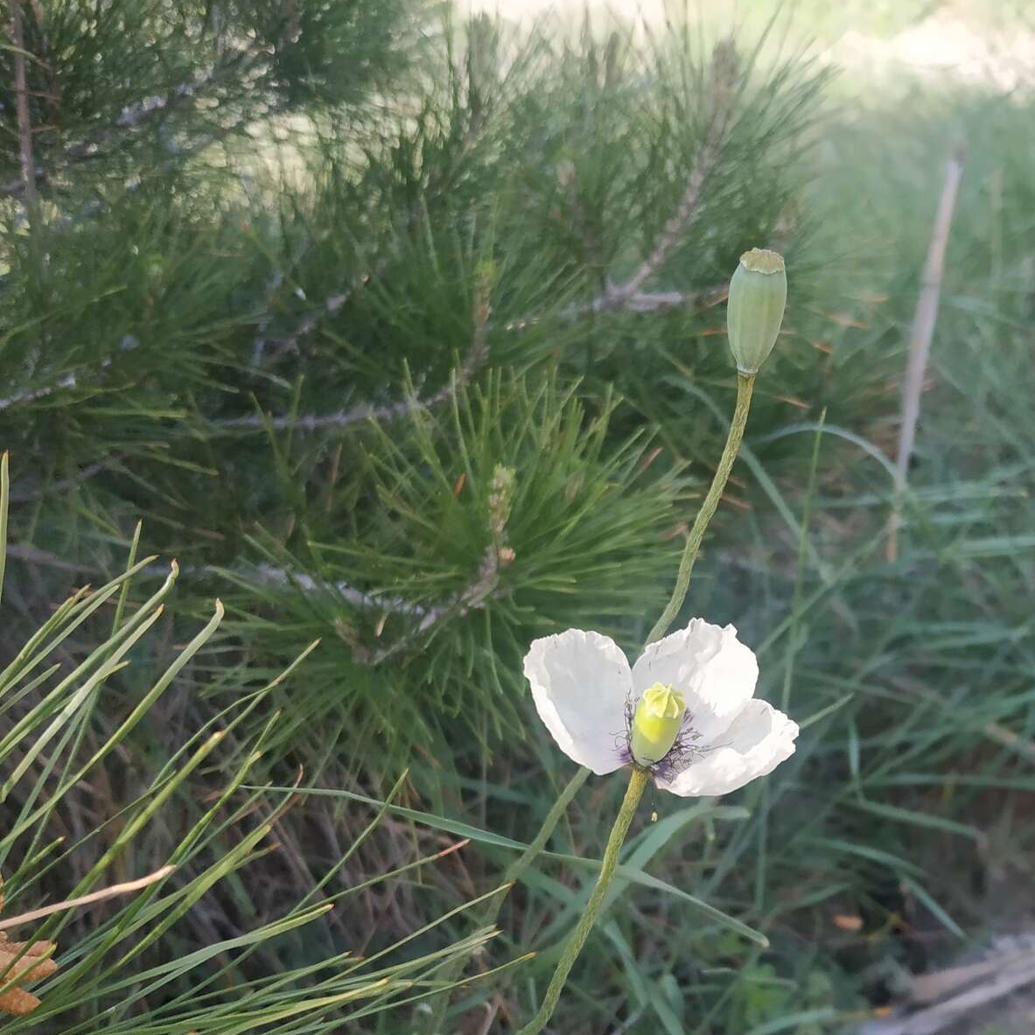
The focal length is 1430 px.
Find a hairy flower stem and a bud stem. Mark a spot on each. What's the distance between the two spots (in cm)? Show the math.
Hairy flower stem: at (560, 967), depth ~ 29.0 cm
Bud stem: at (706, 503), depth ~ 26.7 cm
Gap in the image plane ~ 9.6 cm
Depth gap = 29.0 - 26.7 = 2.3 cm
Total distance = sqrt(gap in the image plane**2 + depth gap**2) = sqrt(9.6**2 + 2.3**2) = 9.9 cm
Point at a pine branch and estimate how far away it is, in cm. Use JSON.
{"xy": [694, 184], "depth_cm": 53.1}
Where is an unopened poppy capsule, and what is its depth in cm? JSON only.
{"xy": [755, 307], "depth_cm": 27.8}
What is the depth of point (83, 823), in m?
0.509
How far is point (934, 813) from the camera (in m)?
0.693
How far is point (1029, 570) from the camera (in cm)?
71.9
